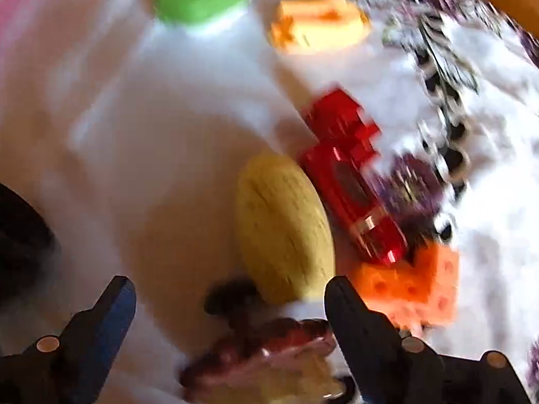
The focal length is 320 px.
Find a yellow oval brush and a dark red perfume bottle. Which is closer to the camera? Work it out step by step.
Yellow oval brush: at (282, 226), depth ≈ 13.6 cm
Dark red perfume bottle: at (266, 355), depth ≈ 10.9 cm
Compare the depths: 10.9 < 13.6
Closer to the camera: dark red perfume bottle
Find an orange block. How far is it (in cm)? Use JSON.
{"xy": [411, 288], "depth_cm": 13.0}
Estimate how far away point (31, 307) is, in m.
0.143
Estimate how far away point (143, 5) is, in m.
0.210
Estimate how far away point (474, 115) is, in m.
0.183
